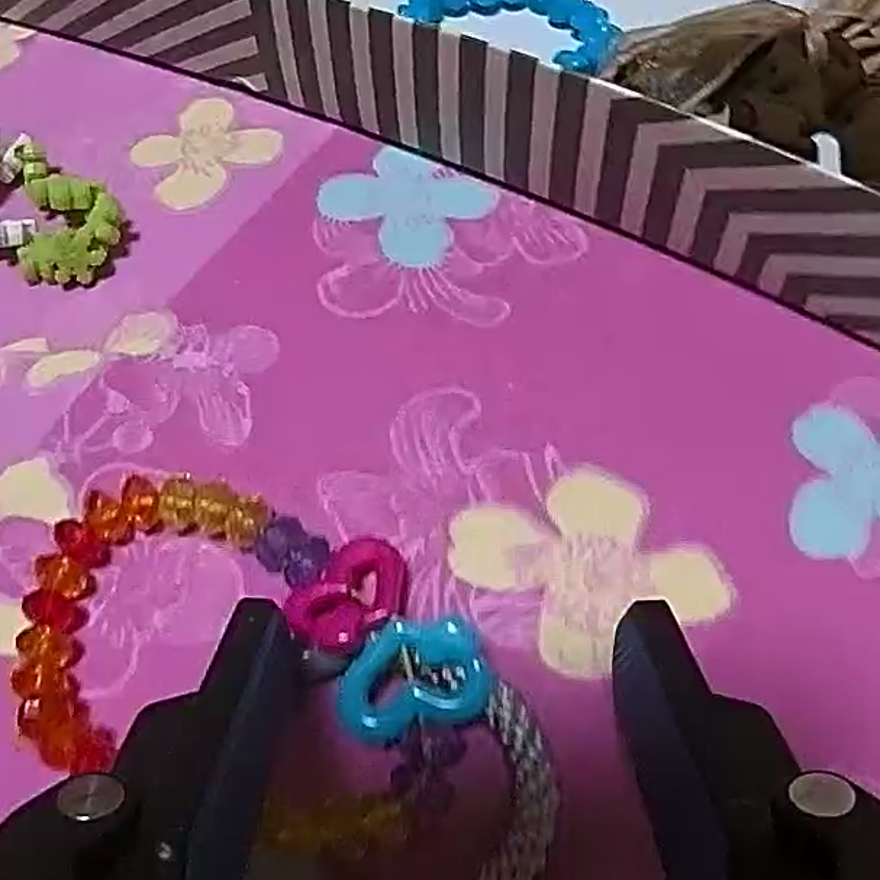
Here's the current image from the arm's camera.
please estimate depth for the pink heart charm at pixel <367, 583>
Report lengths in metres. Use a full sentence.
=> The distance between the lens and the pink heart charm at pixel <367, 583> is 0.14 m.
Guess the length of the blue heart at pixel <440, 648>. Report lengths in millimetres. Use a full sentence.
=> Tip to tip, the blue heart at pixel <440, 648> measures about 22 mm.
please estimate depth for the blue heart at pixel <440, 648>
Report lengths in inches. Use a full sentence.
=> Looking through the camera, the blue heart at pixel <440, 648> is about 5 in away.
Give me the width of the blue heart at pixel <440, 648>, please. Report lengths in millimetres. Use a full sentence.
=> A gripper closing on the blue heart at pixel <440, 648> needs an opening of about 15 mm.
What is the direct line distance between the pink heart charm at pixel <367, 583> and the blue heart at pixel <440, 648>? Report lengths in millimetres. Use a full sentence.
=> In the real scene, the pink heart charm at pixel <367, 583> and the blue heart at pixel <440, 648> are separated by 19 mm, point to point.
